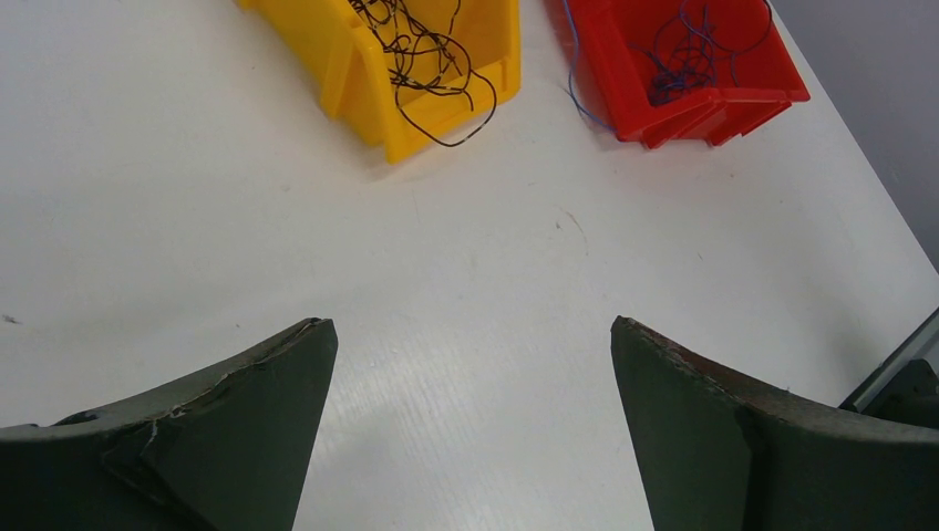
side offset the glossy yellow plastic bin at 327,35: Left by 7.9 cm.
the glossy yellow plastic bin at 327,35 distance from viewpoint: 25.5 cm.
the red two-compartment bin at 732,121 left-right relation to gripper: Right.
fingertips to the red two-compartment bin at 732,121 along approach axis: 28.6 cm.
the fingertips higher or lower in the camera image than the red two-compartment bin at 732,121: Lower.
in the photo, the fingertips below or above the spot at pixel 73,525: Above.
